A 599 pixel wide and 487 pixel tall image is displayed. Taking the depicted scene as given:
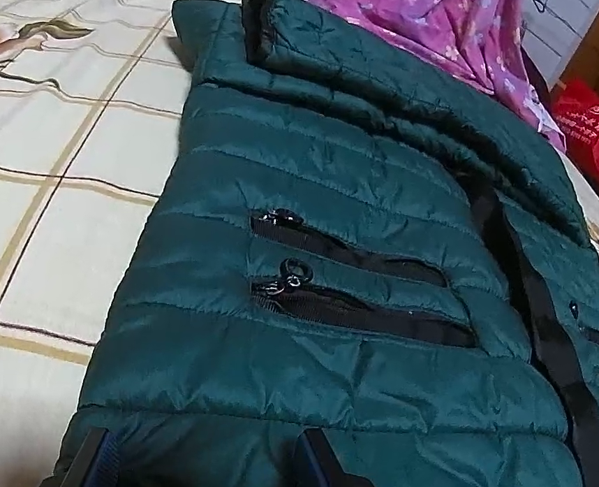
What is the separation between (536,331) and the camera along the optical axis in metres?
0.217

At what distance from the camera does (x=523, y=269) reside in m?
0.277

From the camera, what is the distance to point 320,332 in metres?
0.162

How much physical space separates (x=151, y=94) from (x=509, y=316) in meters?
0.281

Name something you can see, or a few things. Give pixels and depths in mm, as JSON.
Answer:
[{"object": "dark green quilted puffer jacket", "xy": [348, 293], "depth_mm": 185}]

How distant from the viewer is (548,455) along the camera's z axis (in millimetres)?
146

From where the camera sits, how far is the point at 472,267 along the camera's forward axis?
24.0 centimetres

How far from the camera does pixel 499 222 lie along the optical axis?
11.45 inches

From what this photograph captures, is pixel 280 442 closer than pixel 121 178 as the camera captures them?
Yes

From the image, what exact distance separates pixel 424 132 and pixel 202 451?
0.989 feet

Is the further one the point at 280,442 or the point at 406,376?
the point at 406,376

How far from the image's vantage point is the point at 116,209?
0.203 meters

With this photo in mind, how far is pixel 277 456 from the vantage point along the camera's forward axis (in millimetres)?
117

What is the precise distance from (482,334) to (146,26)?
43.5 cm

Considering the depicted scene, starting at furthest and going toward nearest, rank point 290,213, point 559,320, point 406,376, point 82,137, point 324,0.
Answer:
point 324,0 > point 559,320 > point 82,137 > point 290,213 > point 406,376

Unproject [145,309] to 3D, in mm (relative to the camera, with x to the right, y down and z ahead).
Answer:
(-53, 22, 140)

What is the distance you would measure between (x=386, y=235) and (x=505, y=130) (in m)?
0.240

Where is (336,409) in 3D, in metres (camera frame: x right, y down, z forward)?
(0.014, 0.055, 0.139)
